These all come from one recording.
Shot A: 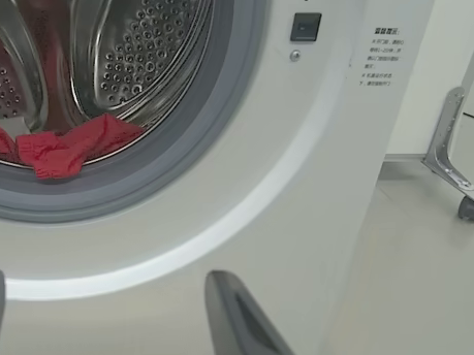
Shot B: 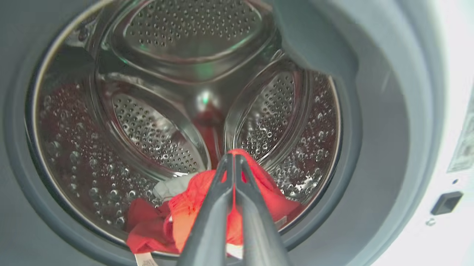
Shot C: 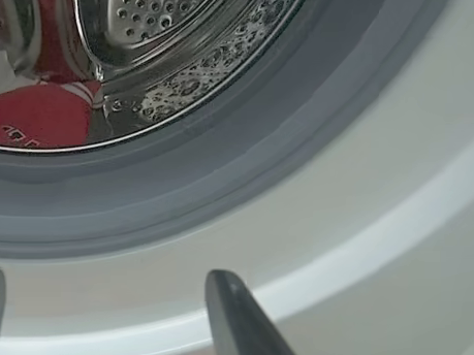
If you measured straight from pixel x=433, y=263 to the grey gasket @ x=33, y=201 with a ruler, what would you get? 21.4cm
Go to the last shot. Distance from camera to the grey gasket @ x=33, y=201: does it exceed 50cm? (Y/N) N
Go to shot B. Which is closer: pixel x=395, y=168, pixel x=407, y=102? pixel x=407, y=102
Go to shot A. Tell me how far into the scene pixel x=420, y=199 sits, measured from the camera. 123.4cm
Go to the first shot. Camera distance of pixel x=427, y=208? 120.2cm
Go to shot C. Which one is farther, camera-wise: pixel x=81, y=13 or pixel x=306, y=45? pixel x=81, y=13
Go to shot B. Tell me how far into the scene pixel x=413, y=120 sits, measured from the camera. 8.4cm
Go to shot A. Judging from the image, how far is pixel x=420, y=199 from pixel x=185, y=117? 92.5cm
